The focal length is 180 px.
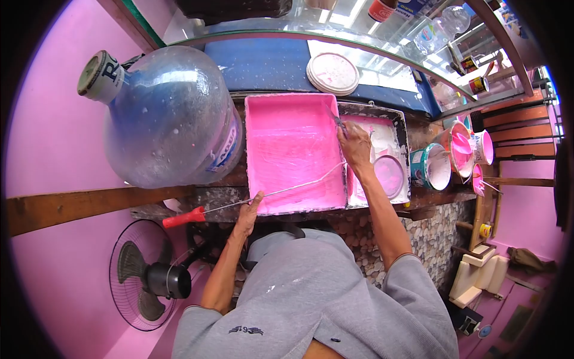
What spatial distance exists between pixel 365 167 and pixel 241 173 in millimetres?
372

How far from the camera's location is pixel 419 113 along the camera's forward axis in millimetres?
594

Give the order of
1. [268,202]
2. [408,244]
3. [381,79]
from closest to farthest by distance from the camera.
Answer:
[408,244] < [268,202] < [381,79]

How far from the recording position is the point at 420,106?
0.574 metres

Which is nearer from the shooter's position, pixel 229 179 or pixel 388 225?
pixel 388 225

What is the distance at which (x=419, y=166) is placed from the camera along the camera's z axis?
0.517 meters

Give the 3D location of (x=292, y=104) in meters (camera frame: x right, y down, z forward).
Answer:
(0.013, -0.252, 0.546)

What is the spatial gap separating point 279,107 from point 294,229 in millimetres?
369

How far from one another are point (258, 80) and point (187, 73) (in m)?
0.396

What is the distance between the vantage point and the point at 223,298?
1.141 ft

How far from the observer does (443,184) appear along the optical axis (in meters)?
0.497

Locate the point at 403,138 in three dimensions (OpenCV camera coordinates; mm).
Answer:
(431, -169, 575)

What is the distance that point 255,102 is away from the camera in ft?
1.691

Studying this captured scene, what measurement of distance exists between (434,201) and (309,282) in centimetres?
77.7

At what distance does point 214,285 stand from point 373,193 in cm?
40.4

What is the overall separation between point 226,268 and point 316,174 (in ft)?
1.174

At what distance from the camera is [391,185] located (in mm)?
586

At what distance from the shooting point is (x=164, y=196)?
1.223 feet

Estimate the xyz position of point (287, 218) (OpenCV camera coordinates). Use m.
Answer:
(-0.003, 0.104, 0.548)

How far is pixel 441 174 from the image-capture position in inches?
20.72

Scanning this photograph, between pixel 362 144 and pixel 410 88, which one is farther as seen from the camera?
pixel 410 88

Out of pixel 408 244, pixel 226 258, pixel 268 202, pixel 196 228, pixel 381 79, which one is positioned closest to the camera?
pixel 408 244

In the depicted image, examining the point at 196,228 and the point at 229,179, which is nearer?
the point at 229,179
